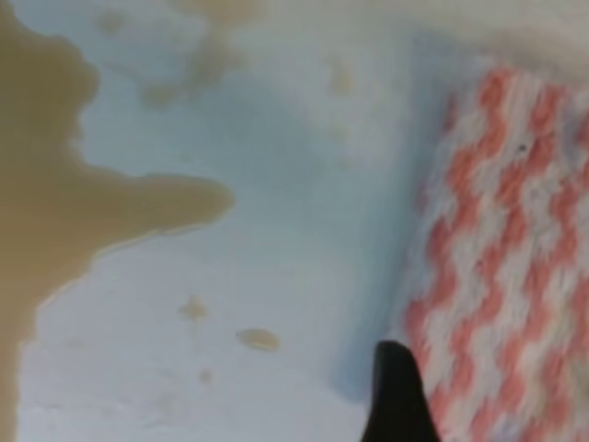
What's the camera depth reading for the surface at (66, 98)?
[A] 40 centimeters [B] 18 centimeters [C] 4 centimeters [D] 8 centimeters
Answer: B
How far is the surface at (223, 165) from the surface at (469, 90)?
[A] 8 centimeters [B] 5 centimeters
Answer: A
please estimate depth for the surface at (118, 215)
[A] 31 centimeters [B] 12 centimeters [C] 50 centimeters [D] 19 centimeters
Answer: D
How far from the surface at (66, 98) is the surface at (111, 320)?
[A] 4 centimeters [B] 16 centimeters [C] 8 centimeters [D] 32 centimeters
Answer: C
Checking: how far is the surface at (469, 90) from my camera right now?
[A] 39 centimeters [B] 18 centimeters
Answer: B
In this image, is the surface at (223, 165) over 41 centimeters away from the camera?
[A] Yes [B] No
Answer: B
